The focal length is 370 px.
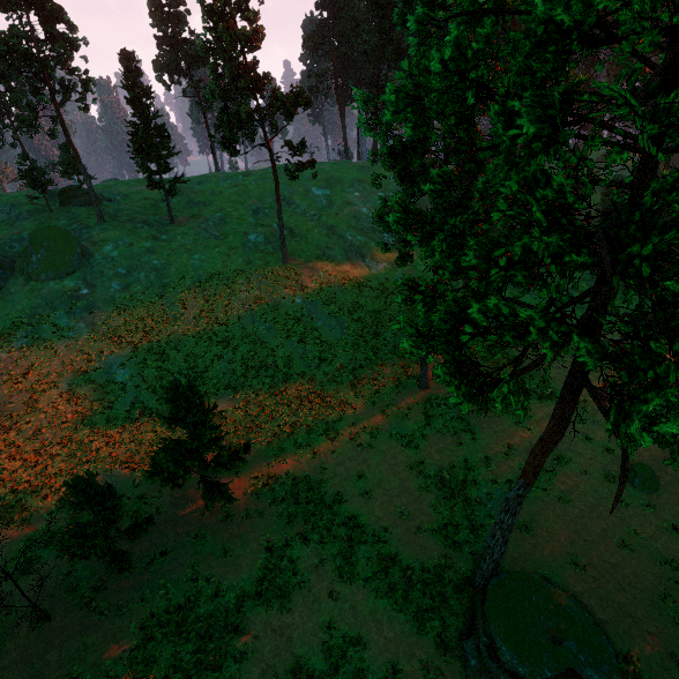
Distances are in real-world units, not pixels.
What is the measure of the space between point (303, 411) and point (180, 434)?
28.2 ft

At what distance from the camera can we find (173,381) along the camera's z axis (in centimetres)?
1734

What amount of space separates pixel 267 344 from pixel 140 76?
98.0ft

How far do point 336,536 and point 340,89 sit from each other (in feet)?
256

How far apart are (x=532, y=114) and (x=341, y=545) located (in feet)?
66.2

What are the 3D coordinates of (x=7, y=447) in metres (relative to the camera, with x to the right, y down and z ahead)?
(-20.77, 6.75, 23.71)

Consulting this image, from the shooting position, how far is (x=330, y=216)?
47.4 m

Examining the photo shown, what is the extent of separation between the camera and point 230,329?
1309 inches

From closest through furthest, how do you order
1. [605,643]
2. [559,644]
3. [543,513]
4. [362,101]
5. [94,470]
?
1. [362,101]
2. [559,644]
3. [605,643]
4. [543,513]
5. [94,470]

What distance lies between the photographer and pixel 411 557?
61.8 feet

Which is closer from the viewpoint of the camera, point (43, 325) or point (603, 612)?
point (603, 612)

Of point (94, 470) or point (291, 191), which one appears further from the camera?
point (291, 191)

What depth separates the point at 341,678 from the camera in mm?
14956

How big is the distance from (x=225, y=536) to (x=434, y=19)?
22441 mm

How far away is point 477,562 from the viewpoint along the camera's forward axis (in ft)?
60.4

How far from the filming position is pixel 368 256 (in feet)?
141

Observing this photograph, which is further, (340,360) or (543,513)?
(340,360)

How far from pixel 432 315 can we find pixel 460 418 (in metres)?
19.7

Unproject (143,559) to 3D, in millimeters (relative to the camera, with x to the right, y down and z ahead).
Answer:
(-9688, 10911, 18681)

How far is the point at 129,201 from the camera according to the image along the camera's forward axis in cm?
4897

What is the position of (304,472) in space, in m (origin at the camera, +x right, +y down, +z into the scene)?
(-2.21, 8.49, 23.69)

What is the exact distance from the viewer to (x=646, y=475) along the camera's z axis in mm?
20908

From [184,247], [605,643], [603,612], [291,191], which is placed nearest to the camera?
[605,643]
